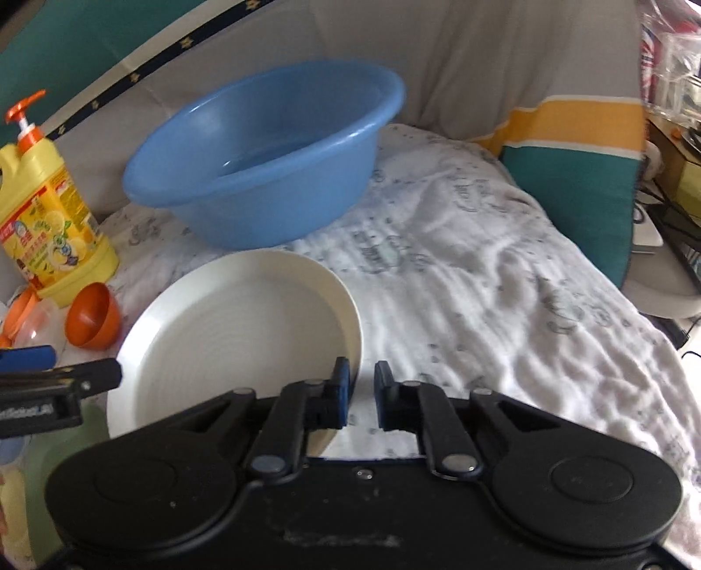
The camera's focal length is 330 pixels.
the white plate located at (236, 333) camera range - 18.2 centimetres
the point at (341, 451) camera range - 13.4 centimetres
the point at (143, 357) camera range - 17.2 centimetres
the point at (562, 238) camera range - 20.1 centimetres
